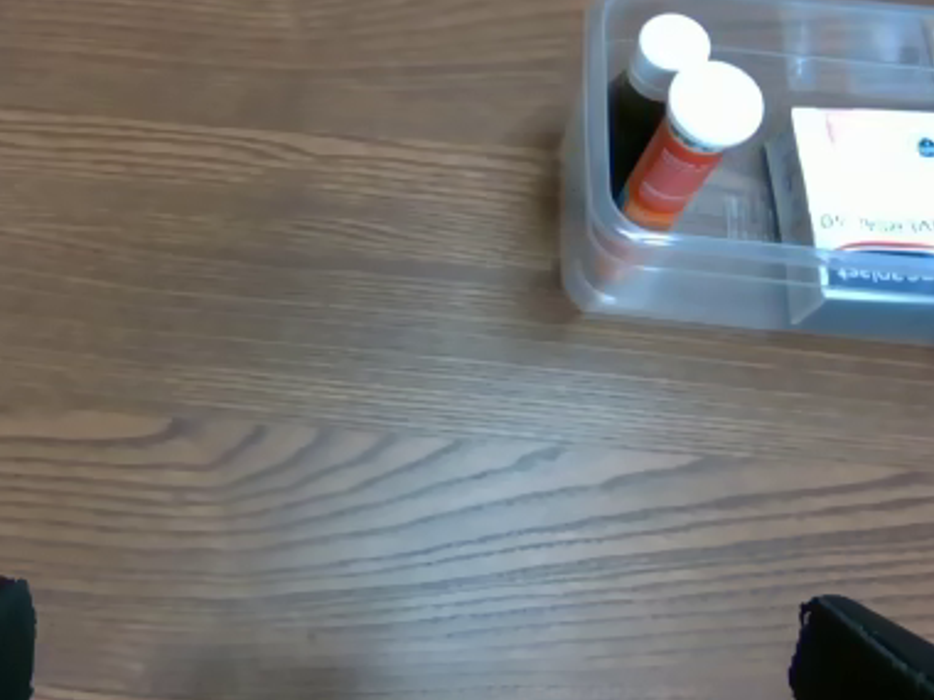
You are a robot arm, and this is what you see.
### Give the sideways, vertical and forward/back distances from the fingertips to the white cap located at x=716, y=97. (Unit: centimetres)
Right: 11.0 cm / up: 2.5 cm / forward: 22.5 cm

